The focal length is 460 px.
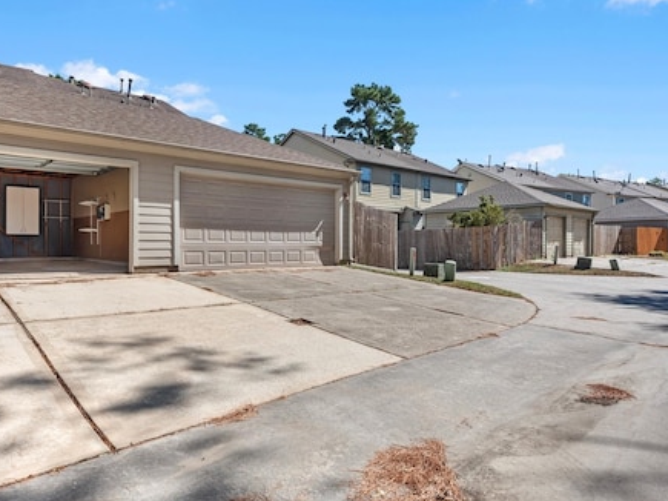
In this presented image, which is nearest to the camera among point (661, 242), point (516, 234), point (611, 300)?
point (611, 300)

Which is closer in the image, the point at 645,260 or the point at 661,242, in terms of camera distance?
the point at 645,260

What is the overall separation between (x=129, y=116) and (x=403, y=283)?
8.13 meters

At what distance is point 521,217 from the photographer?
26.3 meters

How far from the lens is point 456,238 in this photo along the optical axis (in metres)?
20.7

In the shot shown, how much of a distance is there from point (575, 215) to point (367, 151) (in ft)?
40.2

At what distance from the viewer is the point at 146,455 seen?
109 inches

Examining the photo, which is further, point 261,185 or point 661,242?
point 661,242

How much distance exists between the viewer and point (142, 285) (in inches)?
332

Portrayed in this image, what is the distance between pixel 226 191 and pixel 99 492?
9449 mm

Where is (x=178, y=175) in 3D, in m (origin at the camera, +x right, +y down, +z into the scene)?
(-3.62, -1.73, 10.32)

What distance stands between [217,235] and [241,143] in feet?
9.64

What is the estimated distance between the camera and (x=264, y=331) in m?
5.92

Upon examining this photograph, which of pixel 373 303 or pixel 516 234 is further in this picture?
pixel 516 234

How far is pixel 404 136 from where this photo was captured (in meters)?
44.0

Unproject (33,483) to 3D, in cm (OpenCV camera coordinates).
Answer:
(-165, 127, 238)

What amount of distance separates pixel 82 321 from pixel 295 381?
3044 mm

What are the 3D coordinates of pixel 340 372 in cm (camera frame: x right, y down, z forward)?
(4, 122, 467)

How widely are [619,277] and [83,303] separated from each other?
1716 centimetres

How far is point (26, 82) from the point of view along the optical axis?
14.2m

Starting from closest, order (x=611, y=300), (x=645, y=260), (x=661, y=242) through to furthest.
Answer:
(x=611, y=300) < (x=645, y=260) < (x=661, y=242)

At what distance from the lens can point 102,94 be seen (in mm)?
16741

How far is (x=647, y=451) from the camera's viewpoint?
11.1 feet
